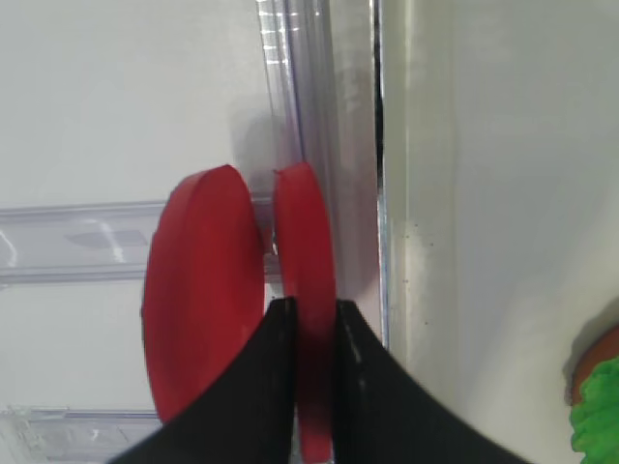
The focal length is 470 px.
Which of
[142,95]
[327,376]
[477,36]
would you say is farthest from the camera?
[142,95]

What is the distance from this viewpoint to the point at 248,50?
154mm

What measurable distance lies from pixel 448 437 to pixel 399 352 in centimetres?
14.4

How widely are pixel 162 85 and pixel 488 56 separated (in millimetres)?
107

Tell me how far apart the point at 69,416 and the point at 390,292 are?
7.09 inches

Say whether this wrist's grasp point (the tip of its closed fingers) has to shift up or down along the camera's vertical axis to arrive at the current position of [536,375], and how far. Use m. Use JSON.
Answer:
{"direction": "down", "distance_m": 0.042}

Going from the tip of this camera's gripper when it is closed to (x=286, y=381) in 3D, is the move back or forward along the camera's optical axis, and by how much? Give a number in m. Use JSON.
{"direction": "back", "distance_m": 0.032}

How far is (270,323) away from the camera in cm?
10.2

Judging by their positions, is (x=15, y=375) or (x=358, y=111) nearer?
(x=358, y=111)

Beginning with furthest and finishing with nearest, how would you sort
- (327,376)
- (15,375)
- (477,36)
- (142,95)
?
(15,375) → (142,95) → (477,36) → (327,376)

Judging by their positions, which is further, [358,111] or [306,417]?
[358,111]

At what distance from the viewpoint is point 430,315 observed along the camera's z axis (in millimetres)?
194

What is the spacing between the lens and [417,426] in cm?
6.6

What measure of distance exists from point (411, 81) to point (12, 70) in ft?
0.447

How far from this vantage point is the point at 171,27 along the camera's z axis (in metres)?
0.153

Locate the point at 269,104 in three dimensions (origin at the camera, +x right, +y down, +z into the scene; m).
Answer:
(-0.014, -0.036, 0.161)

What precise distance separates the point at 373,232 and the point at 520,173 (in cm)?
5.5

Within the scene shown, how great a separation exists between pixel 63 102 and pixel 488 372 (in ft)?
0.652

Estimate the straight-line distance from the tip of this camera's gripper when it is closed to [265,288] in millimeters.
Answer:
78

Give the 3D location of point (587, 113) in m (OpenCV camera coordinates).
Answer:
(0.087, -0.031, 0.151)

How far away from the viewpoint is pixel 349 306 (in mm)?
112

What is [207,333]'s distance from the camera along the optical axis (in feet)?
0.394

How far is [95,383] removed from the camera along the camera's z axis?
0.761ft

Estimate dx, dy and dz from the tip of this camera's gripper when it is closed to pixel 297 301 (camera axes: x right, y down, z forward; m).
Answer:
(-0.004, -0.008, -0.018)

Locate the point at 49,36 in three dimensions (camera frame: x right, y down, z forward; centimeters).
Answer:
(-8.7, -5.8, 15.9)

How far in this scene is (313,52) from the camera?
152 millimetres
